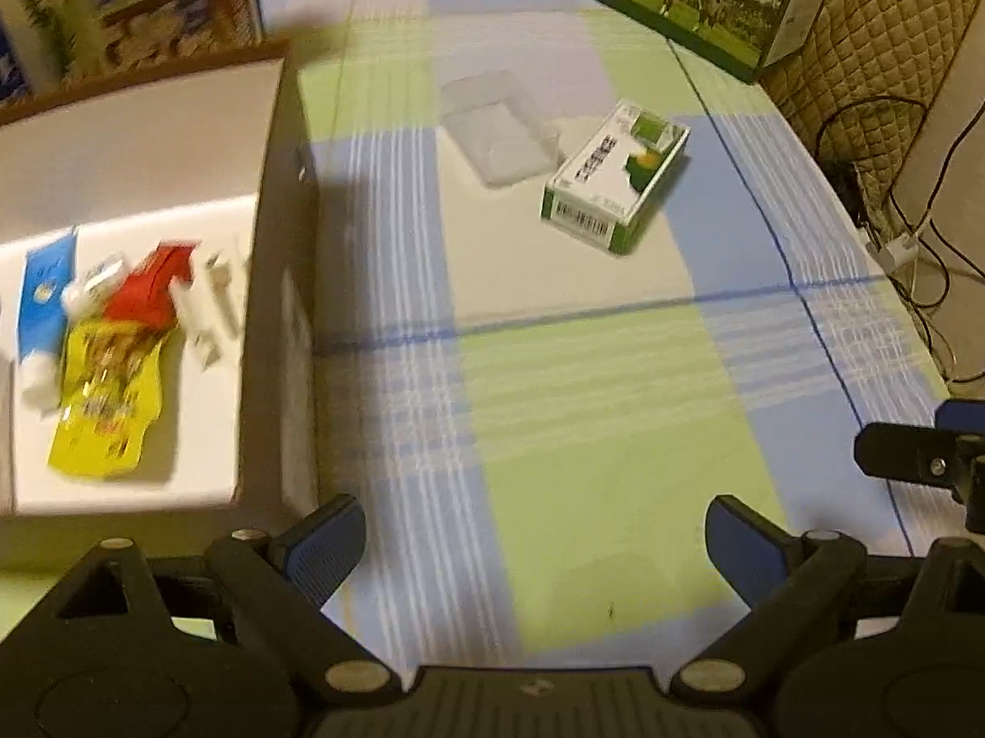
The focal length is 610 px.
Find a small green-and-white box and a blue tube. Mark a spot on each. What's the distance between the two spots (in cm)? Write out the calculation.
Small green-and-white box: pixel (598, 198), depth ~ 35.0 cm
Blue tube: pixel (43, 322), depth ~ 28.1 cm
Gap in the image plane ~ 34.7 cm
Depth gap = 35.0 - 28.1 = 6.9 cm
Straight-line distance = sqrt(gap in the image plane**2 + depth gap**2) = sqrt(34.7**2 + 6.9**2) = 35.4 cm
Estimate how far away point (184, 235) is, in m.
0.341
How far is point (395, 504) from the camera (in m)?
0.279
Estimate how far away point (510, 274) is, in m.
0.353
